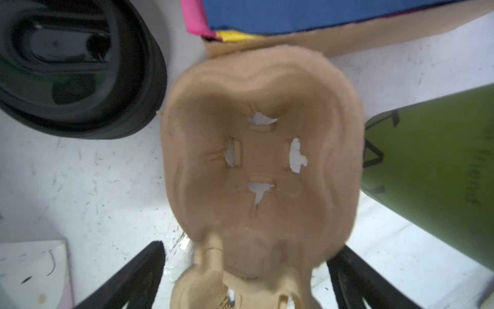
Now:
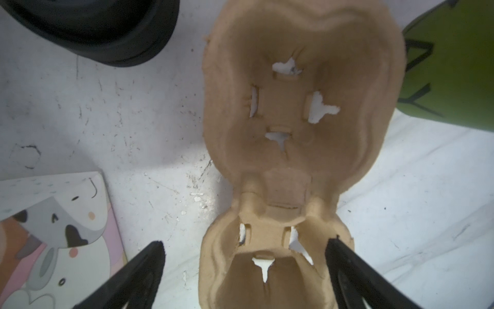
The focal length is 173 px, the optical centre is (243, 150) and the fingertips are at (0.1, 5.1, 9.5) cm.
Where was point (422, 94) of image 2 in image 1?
[380, 192]
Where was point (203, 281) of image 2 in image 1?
out of view
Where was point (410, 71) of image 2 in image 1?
[368, 166]
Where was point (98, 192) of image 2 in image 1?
[57, 266]
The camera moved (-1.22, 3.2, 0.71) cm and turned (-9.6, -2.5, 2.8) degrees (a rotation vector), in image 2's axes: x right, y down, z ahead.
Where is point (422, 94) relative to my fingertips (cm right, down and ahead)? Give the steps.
Match in image 1: (380, 192)
Lens distortion: small, but non-square pixels can throw off triangulation
Depth by eye ≈ 9.9 cm
Right of the camera ≈ 10.2 cm
Down from the camera ≈ -3.0 cm
Offset = (right, down, depth) − fingertips = (10.2, -3.0, 9.9) − (0.1, 5.1, 9.5) = (10.1, -8.1, 0.4) cm
Would the fingertips close on that exact spot? no
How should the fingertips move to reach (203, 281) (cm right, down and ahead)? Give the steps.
Match in image 1: out of view, so can't triangulate
Depth by eye ≈ 9.5 cm
Right of the camera ≈ -2.2 cm
Down from the camera ≈ 6.7 cm
Offset = (right, down, depth) − fingertips = (-2.2, 6.7, 9.5) − (0.1, 5.1, 9.5) = (-2.3, 1.6, 0.0) cm
Would the fingertips close on that exact spot? maybe
